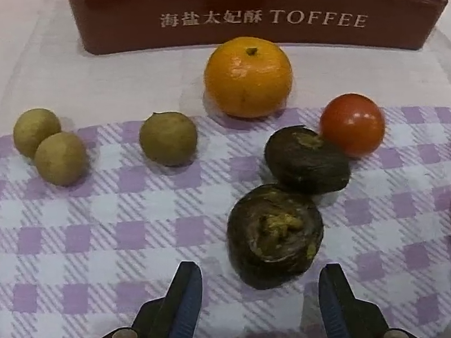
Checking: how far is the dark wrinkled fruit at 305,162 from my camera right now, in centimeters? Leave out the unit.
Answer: 13.7
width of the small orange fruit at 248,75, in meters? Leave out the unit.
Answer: 0.040
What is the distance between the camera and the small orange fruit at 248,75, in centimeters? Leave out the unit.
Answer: 14.7
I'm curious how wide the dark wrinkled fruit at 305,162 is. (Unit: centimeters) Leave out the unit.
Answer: 3.7
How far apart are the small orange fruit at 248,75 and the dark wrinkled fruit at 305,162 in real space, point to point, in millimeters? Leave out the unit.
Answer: 46
